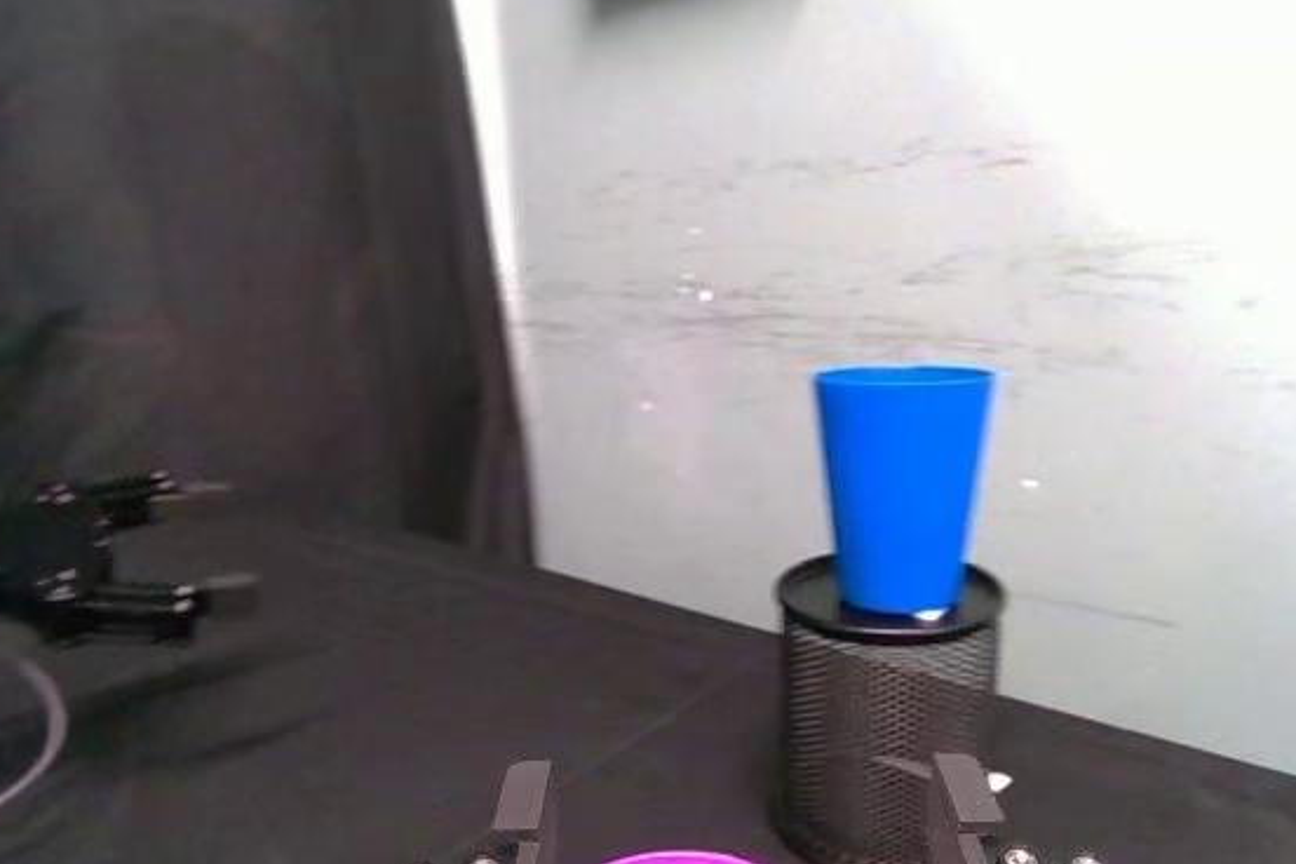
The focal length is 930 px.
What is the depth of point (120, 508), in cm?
42.4
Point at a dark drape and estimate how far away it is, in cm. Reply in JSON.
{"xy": [210, 264], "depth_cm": 84.5}
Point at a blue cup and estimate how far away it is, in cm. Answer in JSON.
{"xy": [902, 428], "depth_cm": 30.1}
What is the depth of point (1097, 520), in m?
0.677
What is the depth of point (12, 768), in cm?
42.8
